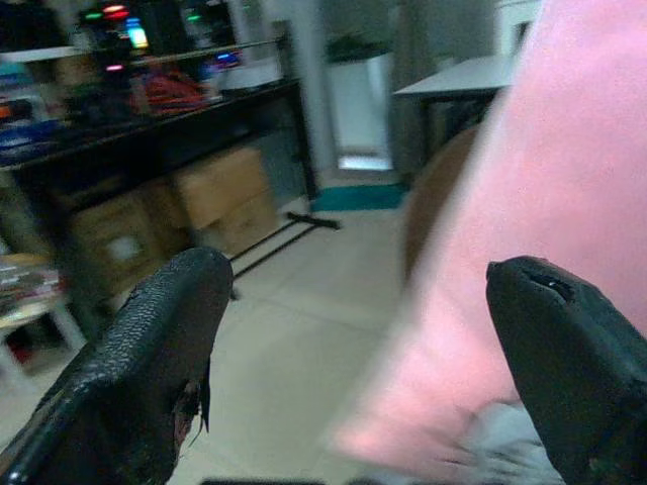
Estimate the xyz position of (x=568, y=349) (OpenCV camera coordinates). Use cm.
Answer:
(4.2, 1.8, 7.2)

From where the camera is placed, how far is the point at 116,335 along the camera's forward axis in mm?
63

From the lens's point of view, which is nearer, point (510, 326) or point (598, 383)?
point (598, 383)

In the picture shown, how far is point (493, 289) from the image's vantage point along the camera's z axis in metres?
0.100

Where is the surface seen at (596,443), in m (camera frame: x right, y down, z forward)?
(0.042, 0.032, 0.065)

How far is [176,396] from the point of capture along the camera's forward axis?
0.231 feet

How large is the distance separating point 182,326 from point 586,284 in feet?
0.246

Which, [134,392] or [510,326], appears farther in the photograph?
[510,326]

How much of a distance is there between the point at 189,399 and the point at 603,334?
0.235 ft

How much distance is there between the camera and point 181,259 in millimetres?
86

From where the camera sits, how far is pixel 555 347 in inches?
2.97

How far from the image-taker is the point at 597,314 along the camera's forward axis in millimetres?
70

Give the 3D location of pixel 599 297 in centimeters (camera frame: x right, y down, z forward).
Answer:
(4.9, 1.0, 7.4)

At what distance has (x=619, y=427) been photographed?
2.43 inches

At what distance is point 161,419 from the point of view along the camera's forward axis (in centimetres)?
6.6

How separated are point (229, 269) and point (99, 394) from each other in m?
0.049

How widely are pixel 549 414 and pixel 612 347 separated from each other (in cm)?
2.0

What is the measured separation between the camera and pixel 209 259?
0.087m

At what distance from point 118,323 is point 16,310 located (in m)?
1.489

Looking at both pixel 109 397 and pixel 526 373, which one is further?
pixel 526 373

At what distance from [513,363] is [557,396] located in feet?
0.051
